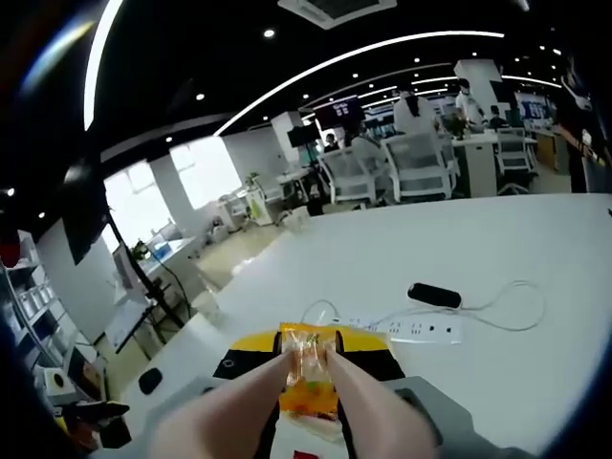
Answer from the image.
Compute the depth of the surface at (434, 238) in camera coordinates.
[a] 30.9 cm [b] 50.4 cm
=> [b]
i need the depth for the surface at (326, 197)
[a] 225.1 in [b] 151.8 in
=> [b]
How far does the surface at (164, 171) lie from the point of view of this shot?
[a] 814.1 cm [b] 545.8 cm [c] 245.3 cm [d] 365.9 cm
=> [d]
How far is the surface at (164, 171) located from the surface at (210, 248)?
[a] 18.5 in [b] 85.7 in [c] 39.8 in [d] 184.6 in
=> [b]
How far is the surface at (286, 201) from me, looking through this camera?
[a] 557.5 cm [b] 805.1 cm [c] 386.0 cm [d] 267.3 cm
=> [c]
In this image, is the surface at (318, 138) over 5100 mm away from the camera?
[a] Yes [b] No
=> [b]
